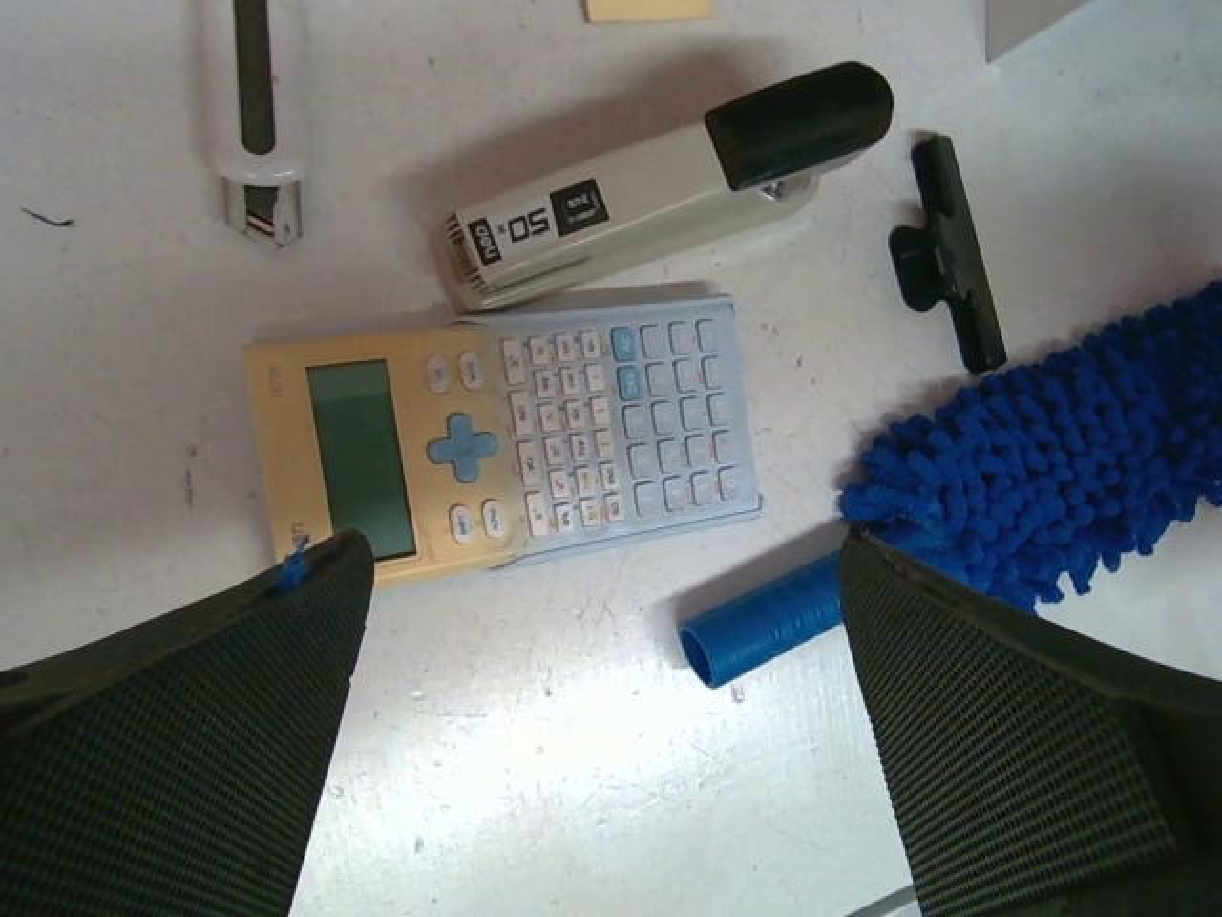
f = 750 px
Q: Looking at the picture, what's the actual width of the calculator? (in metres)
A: 0.077 meters
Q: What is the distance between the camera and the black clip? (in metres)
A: 0.296 meters
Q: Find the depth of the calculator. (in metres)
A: 0.236 meters
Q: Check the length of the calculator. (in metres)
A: 0.158 meters
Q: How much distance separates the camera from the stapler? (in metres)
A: 0.223 meters
